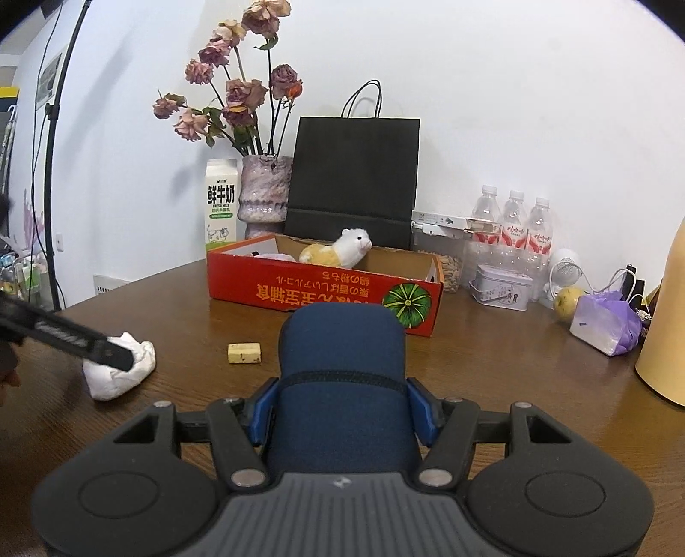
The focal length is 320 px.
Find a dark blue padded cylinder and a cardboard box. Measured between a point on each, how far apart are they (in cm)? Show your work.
Dark blue padded cylinder: pixel (343, 418), depth ≈ 10.8 cm
Cardboard box: pixel (398, 279), depth ≈ 37.4 cm
Offset in the image plane ≈ 9.8 cm
Depth offset = 37.4 - 10.8 = 26.6 cm
Straight-line distance = sqrt(offset in the image plane^2 + depth offset^2) = sqrt(9.8^2 + 26.6^2) = 28.3 cm
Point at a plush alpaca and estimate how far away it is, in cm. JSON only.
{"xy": [348, 250], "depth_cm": 54.1}
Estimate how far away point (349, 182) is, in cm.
58.3
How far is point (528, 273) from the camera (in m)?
0.59
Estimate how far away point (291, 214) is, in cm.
63.1
